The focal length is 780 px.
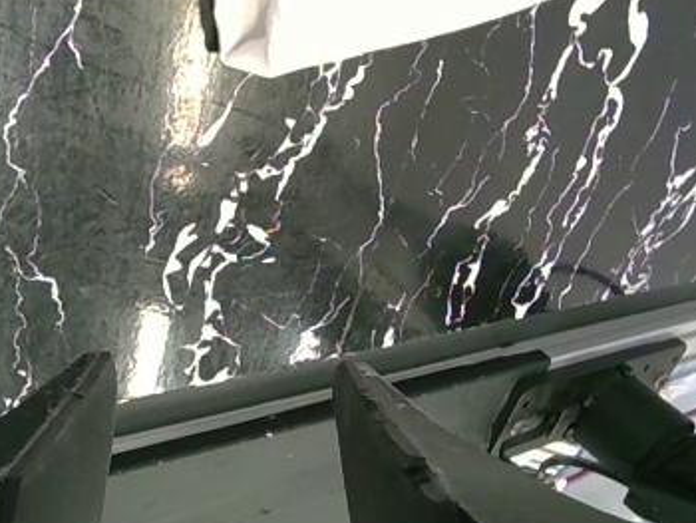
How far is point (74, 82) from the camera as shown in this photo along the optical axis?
0.755 feet

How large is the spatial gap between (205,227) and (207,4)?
3.37 inches

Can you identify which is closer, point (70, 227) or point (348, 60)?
point (70, 227)

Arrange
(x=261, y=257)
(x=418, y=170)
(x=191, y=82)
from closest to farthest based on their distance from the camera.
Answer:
(x=191, y=82)
(x=261, y=257)
(x=418, y=170)

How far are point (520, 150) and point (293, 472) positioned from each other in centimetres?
20.4

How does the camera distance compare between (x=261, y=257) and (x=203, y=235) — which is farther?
(x=261, y=257)

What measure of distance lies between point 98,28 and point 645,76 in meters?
0.295

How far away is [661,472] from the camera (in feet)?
1.696

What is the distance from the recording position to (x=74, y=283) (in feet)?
0.887

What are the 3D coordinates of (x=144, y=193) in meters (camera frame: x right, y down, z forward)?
(-0.072, -0.024, 0.268)

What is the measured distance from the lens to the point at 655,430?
53.9 cm

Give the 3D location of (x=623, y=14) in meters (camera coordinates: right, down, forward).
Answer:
(0.125, -0.113, 0.378)

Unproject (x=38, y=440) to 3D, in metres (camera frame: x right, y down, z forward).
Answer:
(-0.039, 0.022, 0.092)

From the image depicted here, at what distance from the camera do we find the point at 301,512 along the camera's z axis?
44.7 cm

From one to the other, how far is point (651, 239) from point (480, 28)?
0.257 meters

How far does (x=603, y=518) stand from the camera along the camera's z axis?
0.265 feet

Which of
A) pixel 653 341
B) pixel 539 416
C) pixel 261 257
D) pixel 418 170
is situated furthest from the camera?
pixel 653 341

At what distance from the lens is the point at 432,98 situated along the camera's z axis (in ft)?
1.085

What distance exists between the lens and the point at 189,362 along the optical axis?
0.329 m

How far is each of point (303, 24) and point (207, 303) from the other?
0.127 metres

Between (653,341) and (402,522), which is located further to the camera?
(653,341)

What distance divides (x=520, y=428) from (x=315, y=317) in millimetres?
240

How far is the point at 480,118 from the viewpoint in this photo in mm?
357
